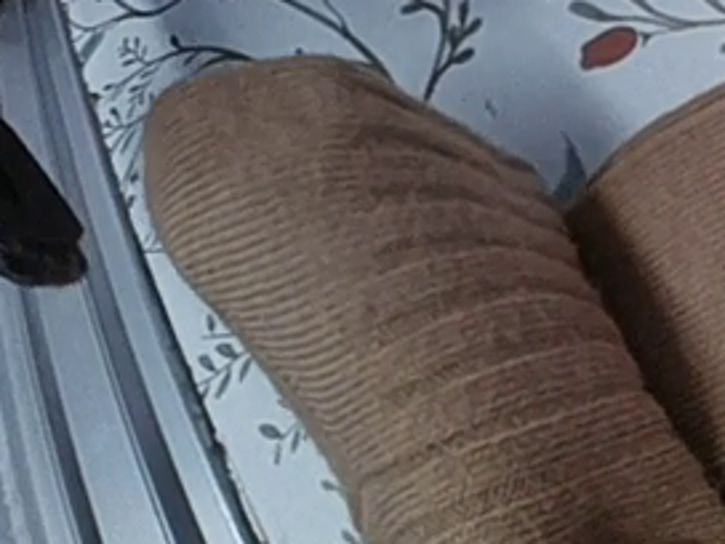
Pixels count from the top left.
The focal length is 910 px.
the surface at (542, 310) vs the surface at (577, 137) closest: The surface at (542, 310).
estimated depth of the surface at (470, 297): 9 cm.
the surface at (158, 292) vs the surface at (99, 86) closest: The surface at (158, 292).
